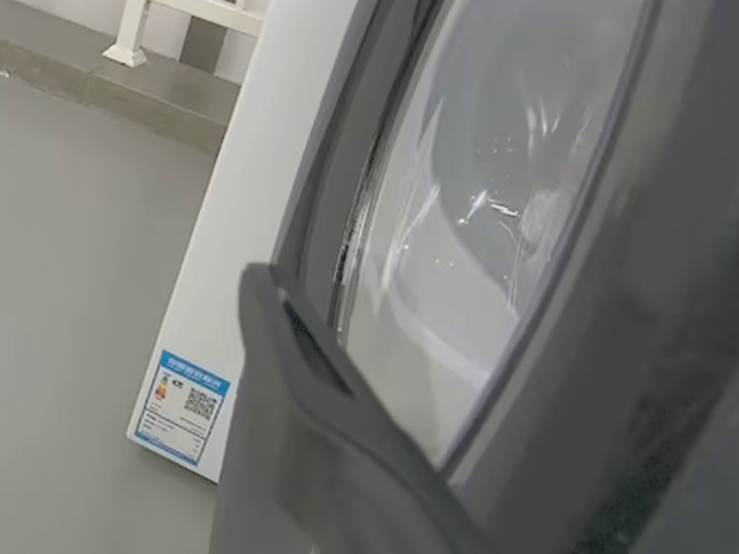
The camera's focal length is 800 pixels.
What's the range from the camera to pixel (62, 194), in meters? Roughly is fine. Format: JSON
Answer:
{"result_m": 1.04}
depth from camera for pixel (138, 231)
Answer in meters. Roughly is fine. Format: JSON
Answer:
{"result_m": 1.04}
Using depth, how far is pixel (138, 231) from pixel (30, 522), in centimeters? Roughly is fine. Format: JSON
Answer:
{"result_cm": 48}
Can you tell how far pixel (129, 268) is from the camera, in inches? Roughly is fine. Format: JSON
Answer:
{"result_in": 38}
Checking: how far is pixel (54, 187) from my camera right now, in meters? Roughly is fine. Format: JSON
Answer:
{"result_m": 1.04}
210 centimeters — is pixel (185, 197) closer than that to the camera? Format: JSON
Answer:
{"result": true}
